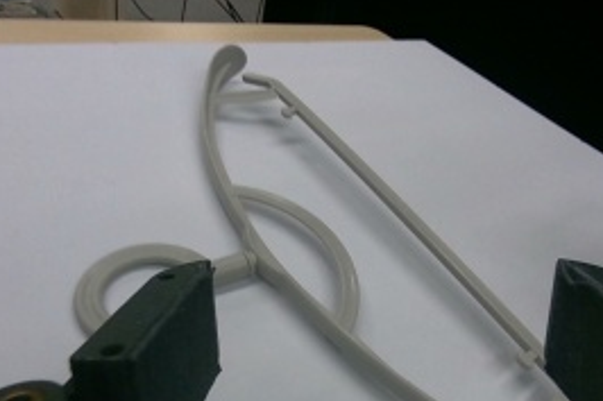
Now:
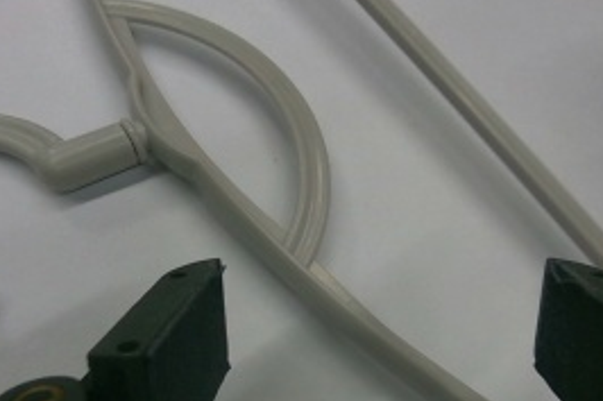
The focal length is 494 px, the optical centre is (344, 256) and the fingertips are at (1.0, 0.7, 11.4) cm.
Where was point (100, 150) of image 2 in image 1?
[231, 266]
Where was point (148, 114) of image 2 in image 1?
[256, 247]
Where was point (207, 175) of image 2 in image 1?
[289, 282]
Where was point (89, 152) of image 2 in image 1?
[225, 267]
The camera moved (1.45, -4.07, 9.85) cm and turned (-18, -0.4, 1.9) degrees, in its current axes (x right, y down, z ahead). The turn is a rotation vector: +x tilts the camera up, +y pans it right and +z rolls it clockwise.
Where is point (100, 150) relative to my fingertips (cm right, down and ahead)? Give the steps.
In image 1: (231, 266)
Lens distortion: small
With the camera's turn undone = (231, 266) rotated by (18, 0.4, -1.9) degrees = (228, 111)
Parallax in x = 228 - 100 = 128 px
Pixels from centre = 228 - 344 = -116 px
Depth = (focal length * move right - pixels from centre * move ahead) / parallax = (494 * 1.45 - (-116) * 9.85) / 128 = (716.3 - (-1142.6)) / 128 = 1858.9 / 128 = 14.5 cm
Right of the camera = (x - centre x) * depth / focal length = (100 - 344) * 14.5 / 494 = -7.2 cm
Down from the camera = (y - centre y) * depth / focal length = (150 - 256) * 14.5 / 494 = -3.1 cm
From the fingertips = (right, down, depth) - fingertips = (-7.2, -3.1, 14.5) - (1.0, 0.7, 11.4) = (-8.2, -3.8, 3.1) cm
Between the fingers? no
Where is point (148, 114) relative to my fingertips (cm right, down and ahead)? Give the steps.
In image 1: (256, 247)
Lens distortion: small
With the camera's turn undone = (256, 247) rotated by (18, 0.4, -1.9) degrees = (252, 89)
Parallax in x = 252 - 148 = 104 px
Pixels from centre = 252 - 344 = -92 px
Depth = (focal length * move right - pixels from centre * move ahead) / parallax = (494 * 1.45 - (-92) * 9.85) / 104 = (716.3 - (-906.2)) / 104 = 1622.5 / 104 = 15.6 cm
Right of the camera = (x - centre x) * depth / focal length = (148 - 344) * 15.6 / 494 = -6.2 cm
Down from the camera = (y - centre y) * depth / focal length = (114 - 256) * 15.6 / 494 = -4.5 cm
From the fingertips = (right, down, depth) - fingertips = (-6.2, -4.5, 15.6) - (1.0, 0.7, 11.4) = (-7.2, -5.2, 4.2) cm
Between the fingers? no
